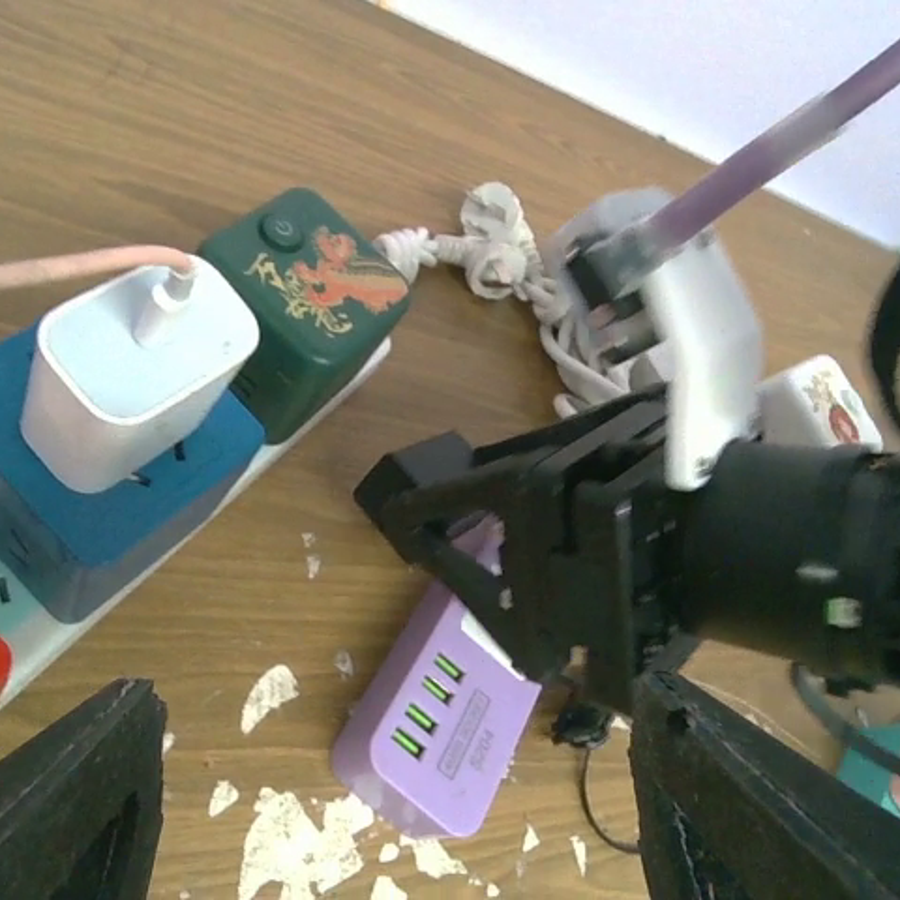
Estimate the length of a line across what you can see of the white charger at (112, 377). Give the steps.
Physical size ≈ 5.7 cm
Edges: (25, 437), (237, 293)
Size in pixels = √((237 - 25)² + (437 - 293)²) = 256 px
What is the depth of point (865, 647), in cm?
16.3
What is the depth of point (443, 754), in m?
0.247
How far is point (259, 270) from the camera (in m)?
0.220
